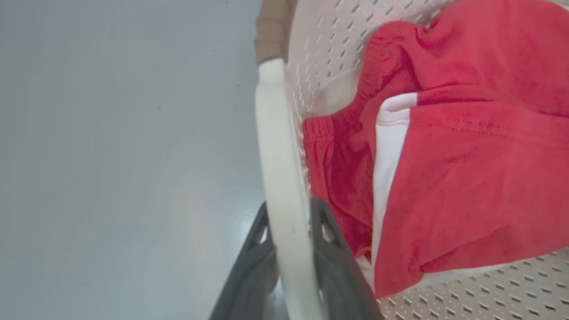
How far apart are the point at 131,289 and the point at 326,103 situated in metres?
0.304

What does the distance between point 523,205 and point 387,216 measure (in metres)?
0.077

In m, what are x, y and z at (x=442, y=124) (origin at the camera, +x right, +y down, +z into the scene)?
(0.087, -0.019, 0.149)

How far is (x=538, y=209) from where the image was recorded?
0.502ft

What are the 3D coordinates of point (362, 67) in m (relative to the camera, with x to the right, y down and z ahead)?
(0.050, -0.059, 0.177)

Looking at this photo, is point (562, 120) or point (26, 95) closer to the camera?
point (562, 120)

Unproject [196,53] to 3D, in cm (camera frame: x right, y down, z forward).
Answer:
(-9.6, -11.6, 30.7)

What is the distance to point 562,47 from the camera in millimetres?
153

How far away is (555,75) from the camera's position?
158 millimetres

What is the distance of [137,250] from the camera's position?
0.325 m

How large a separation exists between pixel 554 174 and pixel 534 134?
29 millimetres

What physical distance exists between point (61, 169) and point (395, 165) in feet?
1.188

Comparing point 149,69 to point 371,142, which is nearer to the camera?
point 371,142

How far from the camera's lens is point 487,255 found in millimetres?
166

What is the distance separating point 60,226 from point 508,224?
43.3cm

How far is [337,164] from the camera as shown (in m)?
0.192

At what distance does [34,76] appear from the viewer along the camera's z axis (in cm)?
32.3

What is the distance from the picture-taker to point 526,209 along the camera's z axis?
15.3cm

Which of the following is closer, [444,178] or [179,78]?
[444,178]

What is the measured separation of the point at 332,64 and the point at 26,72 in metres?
0.364

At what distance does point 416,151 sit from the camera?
0.515 ft
